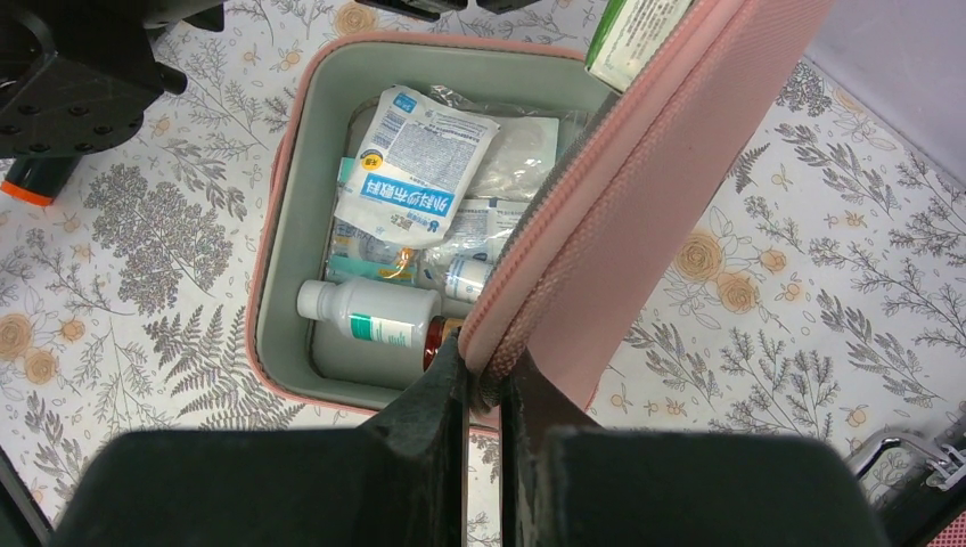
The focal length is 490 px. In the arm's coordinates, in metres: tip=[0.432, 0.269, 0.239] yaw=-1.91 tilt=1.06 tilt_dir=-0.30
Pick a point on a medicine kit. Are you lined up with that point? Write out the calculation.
Medicine kit: at (572, 267)
Spot straight below the gripper: (513, 357)
Gap right in the picture ≈ 0.022 m
Gap up in the picture ≈ 0.012 m
Picture right, in the arm's axes = (cos(yaw), sin(yaw)) = (cos(-1.91), sin(-1.91)) = (-0.333, -0.943)
Picture up, in the arm's axes = (-sin(yaw), cos(yaw)) = (0.943, -0.333)
Move = gap right × picture right + gap up × picture up = 0.022 × (-0.333, -0.943) + 0.012 × (0.943, -0.333) = (0.004, -0.025) m
Target = tip + move = (0.432, 0.269) + (0.004, -0.025) = (0.436, 0.244) m
Distance to move = √(0.004² + (-0.025)²) = 0.025 m
Lined up (within 0.02 m)? 0.025 ≥ 0.02, so no
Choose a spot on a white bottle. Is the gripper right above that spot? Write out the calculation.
White bottle: at (381, 312)
Spot straight below the gripper: (513, 357)
Gap right in the picture ≈ -0.089 m
Gap up in the picture ≈ 0.030 m
Picture right, in the arm's axes = (cos(yaw), sin(yaw)) = (cos(-1.91), sin(-1.91)) = (-0.333, -0.943)
Picture up, in the arm's axes = (-sin(yaw), cos(yaw)) = (0.943, -0.333)
Move = gap right × picture right + gap up × picture up = -0.089 × (-0.333, -0.943) + 0.030 × (0.943, -0.333) = (0.058, 0.074) m
Target = tip + move = (0.432, 0.269) + (0.058, 0.074) = (0.490, 0.343) m
Distance to move = √(0.058² + 0.074²) = 0.094 m
Lined up (within 0.02 m)? 0.094 ≥ 0.02, so no
